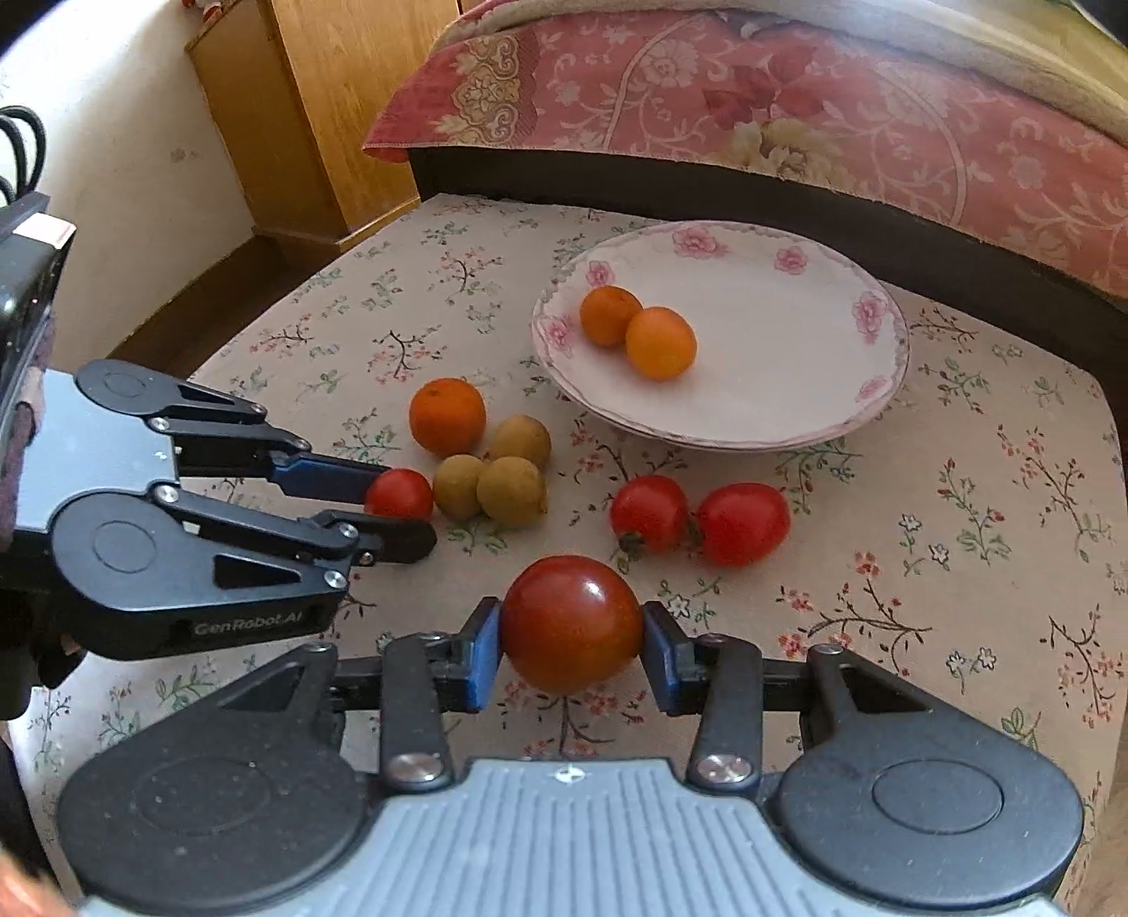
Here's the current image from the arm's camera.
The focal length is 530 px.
the red tomato seen at column 569, row 612 span across - 3.6 centimeters
range the red tomato seen at column 569, row 612 to the red floral cover seen at column 726, row 87 - 33.5 centimeters
the round tomato seen at column 401, row 492 depth value - 20.1 centimeters
the red tomato seen at column 569, row 612 depth from viewpoint - 12.5 centimeters
